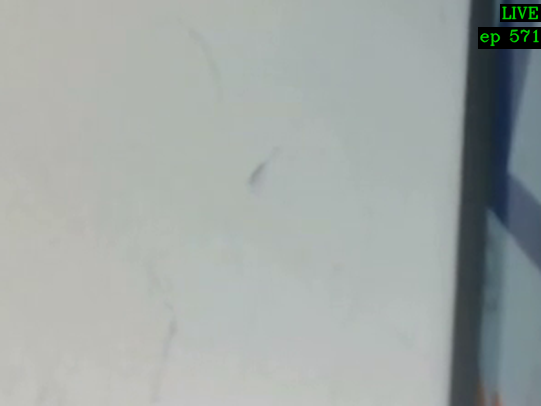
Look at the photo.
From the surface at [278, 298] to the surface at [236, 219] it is 1.2 cm.
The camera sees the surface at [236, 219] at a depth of 14.4 cm.
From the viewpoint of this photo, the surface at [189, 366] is 15.0 cm away.
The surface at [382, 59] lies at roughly 13.9 cm from the camera.
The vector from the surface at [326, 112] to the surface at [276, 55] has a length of 1.0 cm.
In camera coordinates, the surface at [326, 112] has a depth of 14.0 cm.
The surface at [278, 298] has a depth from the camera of 14.8 cm.
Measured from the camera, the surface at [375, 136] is 14.2 cm away.
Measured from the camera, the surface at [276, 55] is 13.8 cm away.
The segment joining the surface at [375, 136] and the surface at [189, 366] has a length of 4.0 cm.
